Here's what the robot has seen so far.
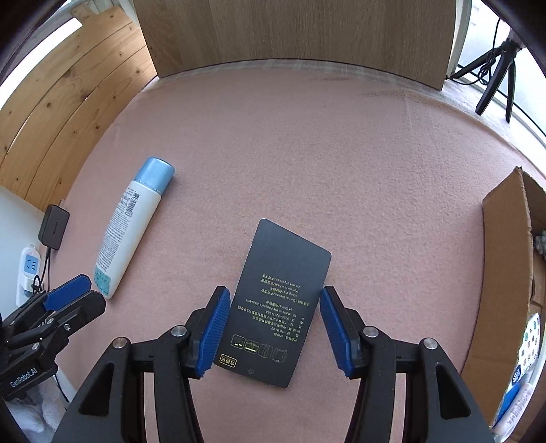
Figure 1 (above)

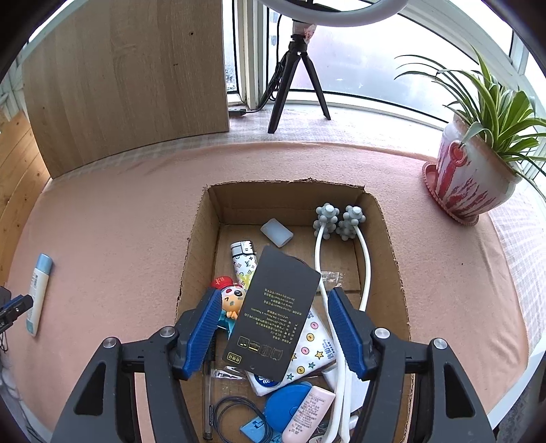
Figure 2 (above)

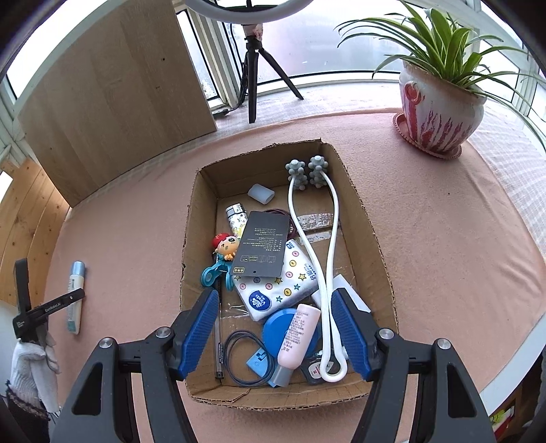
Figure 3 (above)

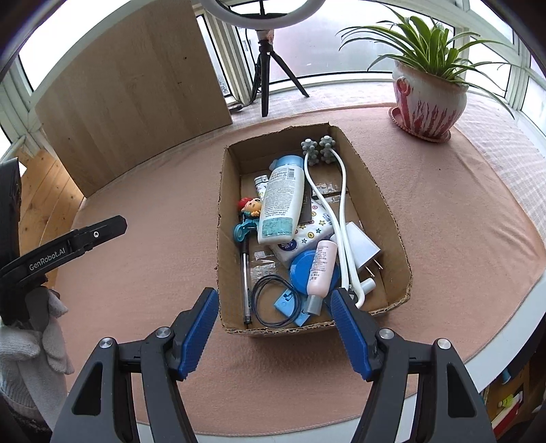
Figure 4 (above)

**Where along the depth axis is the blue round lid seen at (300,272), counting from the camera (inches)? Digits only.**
8.0

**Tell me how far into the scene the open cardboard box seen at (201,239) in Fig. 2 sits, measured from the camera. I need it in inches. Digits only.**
7.1

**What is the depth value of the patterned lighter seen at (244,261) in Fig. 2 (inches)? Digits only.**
7.8

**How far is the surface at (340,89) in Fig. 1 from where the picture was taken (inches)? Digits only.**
7.8

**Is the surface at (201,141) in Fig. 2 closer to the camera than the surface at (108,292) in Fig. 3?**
no

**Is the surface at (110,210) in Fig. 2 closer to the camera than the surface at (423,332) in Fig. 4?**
no

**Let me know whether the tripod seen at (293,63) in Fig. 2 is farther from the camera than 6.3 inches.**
yes

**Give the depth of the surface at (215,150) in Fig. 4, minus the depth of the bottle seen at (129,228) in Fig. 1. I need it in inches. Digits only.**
9.4

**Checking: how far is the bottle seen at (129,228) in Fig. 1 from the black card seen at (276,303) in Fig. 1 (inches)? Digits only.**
5.6

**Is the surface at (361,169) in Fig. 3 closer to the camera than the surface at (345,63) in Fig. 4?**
yes

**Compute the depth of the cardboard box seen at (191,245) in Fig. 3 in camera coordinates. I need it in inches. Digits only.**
7.8

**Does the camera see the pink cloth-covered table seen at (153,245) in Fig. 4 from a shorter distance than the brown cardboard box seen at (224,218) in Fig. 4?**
no

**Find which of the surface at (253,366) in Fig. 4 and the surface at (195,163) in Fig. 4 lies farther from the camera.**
surface at (195,163) in Fig. 4

